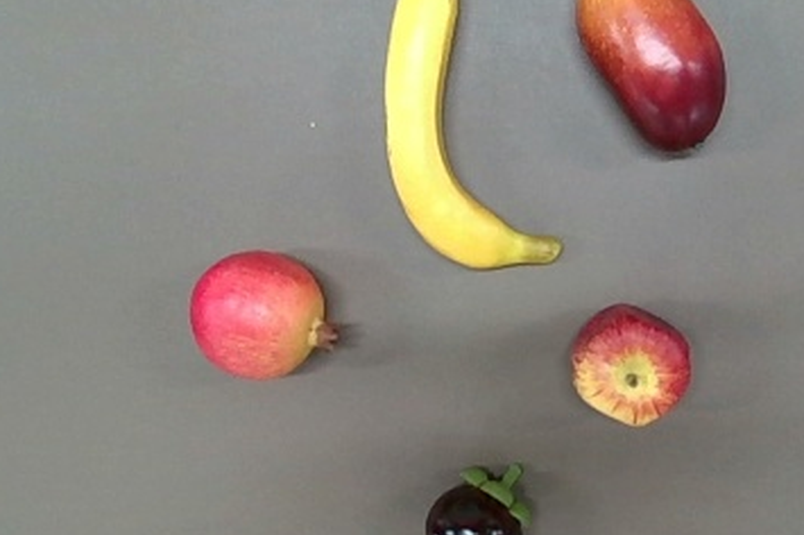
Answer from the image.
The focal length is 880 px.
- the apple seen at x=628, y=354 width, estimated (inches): 2.7
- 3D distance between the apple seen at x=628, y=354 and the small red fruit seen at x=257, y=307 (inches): 8.6
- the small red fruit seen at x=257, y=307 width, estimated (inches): 3.0
